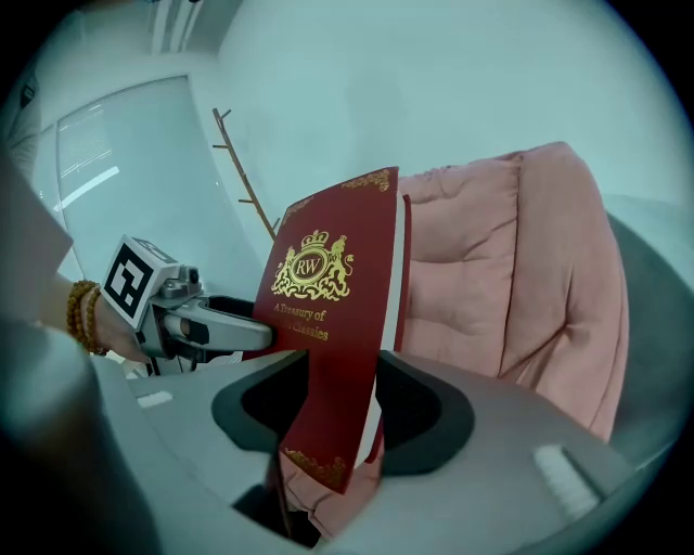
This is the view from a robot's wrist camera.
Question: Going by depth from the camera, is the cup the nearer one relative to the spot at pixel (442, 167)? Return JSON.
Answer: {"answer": null}

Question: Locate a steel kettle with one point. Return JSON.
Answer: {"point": null}

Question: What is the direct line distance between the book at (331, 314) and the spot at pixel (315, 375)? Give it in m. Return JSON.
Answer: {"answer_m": 0.045}

